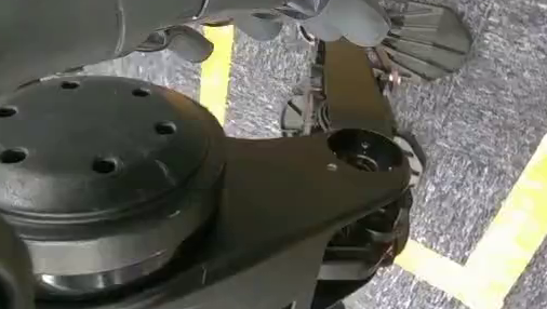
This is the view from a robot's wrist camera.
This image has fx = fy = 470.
the surface at 345,146 depth from viewpoint ... 28.9 cm
the surface at 88,217 → the surface at 516,31 length ... 48.8 cm
depth difference (the surface at 405,135 farther than the surface at 390,195) ... 35.5 cm
farther object (the surface at 516,31 | the surface at 88,217) ... the surface at 516,31
camera proximity the surface at 87,105 vs the surface at 479,30 ... the surface at 87,105
